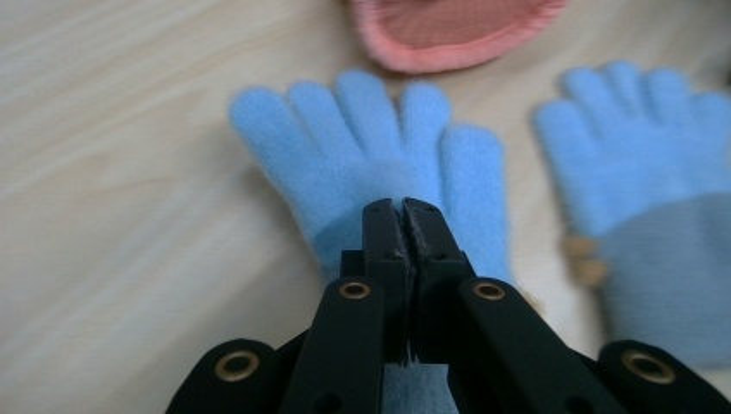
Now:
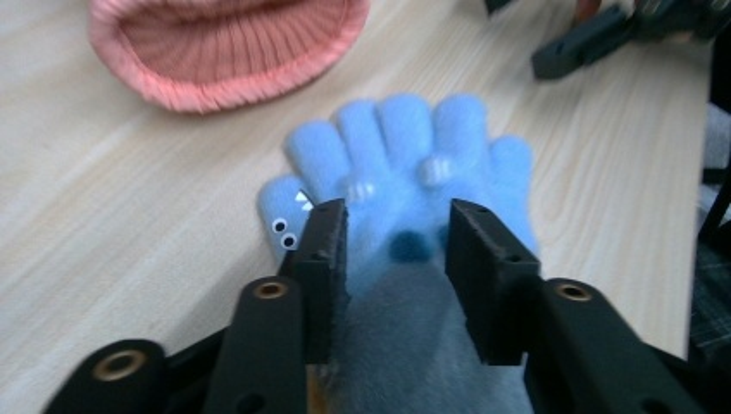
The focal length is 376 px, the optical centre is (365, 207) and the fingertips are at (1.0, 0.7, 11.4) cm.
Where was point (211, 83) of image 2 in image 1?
[425, 48]
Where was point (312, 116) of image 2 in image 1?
[497, 89]
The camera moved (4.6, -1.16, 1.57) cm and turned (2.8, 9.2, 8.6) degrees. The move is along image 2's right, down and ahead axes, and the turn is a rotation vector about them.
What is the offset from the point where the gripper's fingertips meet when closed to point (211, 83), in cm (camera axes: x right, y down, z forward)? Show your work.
Same point in image 1: (425, 48)
Lens distortion: small
Corrected for the turn = (425, 48) rotated by (-2.8, -9.2, -8.6) degrees = (341, 68)
Parallax in x = 341 - 211 = 130 px
Pixels from centre = 341 - 365 = -24 px
Depth = (focal length * move right - pixels from centre * move ahead) / parallax = (376 * 4.6 - (-24) * 1.57) / 130 = (1729.6 - (-37.68)) / 130 = 1767.28 / 130 = 13.6 cm
Right of the camera = (x - centre x) * depth / focal length = (211 - 365) * 13.6 / 376 = -5.6 cm
Down from the camera = (y - centre y) * depth / focal length = (83 - 207) * 13.6 / 376 = -4.5 cm
From the fingertips = (right, down, depth) - fingertips = (-5.6, -4.5, 13.6) - (1.0, 0.7, 11.4) = (-6.6, -5.2, 2.2) cm
Would the fingertips close on that exact spot? no
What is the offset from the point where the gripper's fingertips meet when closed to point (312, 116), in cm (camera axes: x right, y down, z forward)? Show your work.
Same point in image 1: (497, 89)
Lens distortion: small
Corrected for the turn = (497, 89) rotated by (-2.8, -9.2, -8.6) degrees = (415, 100)
Parallax in x = 415 - 312 = 103 px
Pixels from centre = 415 - 365 = 50 px
Depth = (focal length * move right - pixels from centre * move ahead) / parallax = (376 * 4.6 - 50 * 1.57) / 103 = (1729.6 - 78.5) / 103 = 1651.1 / 103 = 16.0 cm
Right of the camera = (x - centre x) * depth / focal length = (312 - 365) * 16.0 / 376 = -2.3 cm
Down from the camera = (y - centre y) * depth / focal length = (116 - 207) * 16.0 / 376 = -3.9 cm
From the fingertips = (right, down, depth) - fingertips = (-2.3, -3.9, 16.0) - (1.0, 0.7, 11.4) = (-3.3, -4.6, 4.6) cm
Would the fingertips close on that exact spot? no
